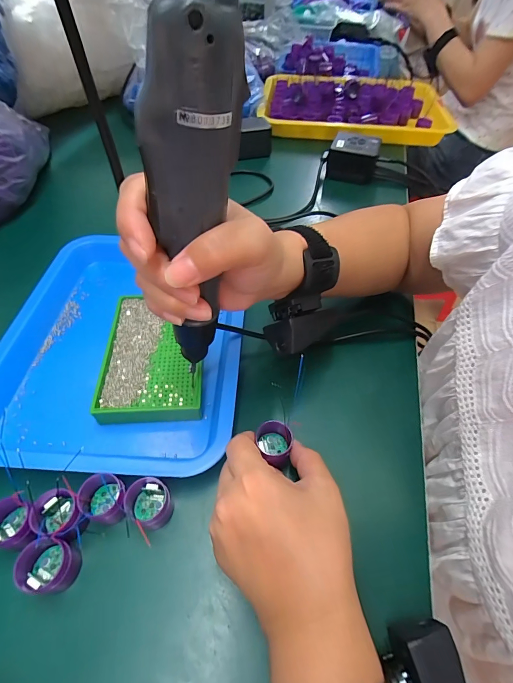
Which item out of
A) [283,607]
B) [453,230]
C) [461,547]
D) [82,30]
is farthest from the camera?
[82,30]

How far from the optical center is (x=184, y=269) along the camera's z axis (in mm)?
174

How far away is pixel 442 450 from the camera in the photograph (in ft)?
0.903

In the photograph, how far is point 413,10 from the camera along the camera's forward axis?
84.8cm

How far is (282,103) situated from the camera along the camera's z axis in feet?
2.379

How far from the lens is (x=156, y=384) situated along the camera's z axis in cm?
30.7

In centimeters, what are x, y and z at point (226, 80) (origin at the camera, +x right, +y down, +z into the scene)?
(-1.2, -10.1, 13.2)

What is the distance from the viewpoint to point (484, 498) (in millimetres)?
218

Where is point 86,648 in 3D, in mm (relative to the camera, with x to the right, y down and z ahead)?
(-107, 194, 216)

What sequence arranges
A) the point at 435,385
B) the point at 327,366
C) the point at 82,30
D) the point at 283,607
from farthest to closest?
the point at 82,30
the point at 327,366
the point at 435,385
the point at 283,607

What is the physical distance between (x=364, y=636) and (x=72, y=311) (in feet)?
1.240

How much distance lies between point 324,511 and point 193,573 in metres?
0.107

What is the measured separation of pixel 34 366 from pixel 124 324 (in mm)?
94

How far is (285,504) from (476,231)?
23.6 centimetres

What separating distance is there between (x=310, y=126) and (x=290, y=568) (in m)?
0.730

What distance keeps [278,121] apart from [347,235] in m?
0.500

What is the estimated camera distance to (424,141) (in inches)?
26.64

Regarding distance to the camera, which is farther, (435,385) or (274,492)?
(435,385)

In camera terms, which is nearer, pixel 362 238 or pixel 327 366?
pixel 362 238

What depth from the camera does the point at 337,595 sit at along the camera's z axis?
178 millimetres

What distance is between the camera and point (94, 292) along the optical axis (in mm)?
401

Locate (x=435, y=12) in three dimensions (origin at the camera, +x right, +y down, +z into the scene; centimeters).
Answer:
(46.1, -85.1, 88.0)

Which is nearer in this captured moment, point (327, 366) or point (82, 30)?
point (327, 366)
